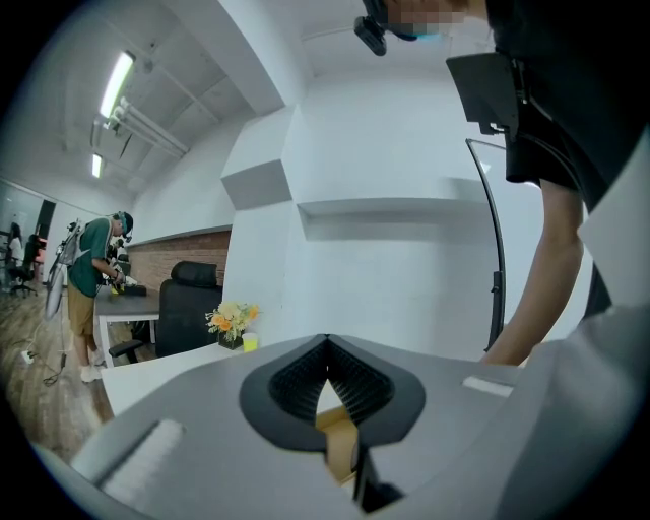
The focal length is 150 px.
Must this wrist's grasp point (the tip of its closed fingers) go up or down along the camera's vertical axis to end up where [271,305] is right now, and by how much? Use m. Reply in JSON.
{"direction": "down", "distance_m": 0.151}

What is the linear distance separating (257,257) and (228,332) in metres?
0.375

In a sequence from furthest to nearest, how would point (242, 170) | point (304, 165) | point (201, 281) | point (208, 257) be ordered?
point (208, 257), point (201, 281), point (304, 165), point (242, 170)

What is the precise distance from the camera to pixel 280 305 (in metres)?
0.642

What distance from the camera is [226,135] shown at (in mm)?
1217

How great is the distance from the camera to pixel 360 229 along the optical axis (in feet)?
2.614

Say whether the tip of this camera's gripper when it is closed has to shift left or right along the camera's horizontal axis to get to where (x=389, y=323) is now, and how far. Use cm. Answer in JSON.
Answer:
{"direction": "right", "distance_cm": 30.9}

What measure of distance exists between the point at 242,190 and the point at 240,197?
51 millimetres

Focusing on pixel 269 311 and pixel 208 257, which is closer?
pixel 269 311

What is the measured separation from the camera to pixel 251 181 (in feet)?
2.258

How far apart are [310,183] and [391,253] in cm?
54.5

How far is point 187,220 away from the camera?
1.106m

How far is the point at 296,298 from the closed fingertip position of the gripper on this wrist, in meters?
0.678

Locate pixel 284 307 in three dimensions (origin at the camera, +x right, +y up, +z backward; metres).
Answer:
(-0.176, -0.212, -0.655)

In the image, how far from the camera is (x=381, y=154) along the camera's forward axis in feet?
2.172

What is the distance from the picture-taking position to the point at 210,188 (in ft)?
3.510

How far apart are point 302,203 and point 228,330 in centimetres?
63.8

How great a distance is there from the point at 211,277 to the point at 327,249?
776 millimetres

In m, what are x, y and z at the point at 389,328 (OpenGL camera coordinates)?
(0.317, -0.337, -0.682)

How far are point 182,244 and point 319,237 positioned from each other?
5.128ft

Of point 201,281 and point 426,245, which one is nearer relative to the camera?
point 426,245

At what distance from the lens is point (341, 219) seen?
83.1 centimetres

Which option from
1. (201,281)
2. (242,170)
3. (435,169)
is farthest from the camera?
(201,281)

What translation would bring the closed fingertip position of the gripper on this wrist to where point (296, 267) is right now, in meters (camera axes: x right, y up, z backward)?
(-0.149, 0.014, -0.643)

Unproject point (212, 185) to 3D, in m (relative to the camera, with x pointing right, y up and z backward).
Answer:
(-0.955, 0.638, -1.069)

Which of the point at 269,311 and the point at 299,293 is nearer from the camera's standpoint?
the point at 269,311

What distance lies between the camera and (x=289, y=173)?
667 millimetres
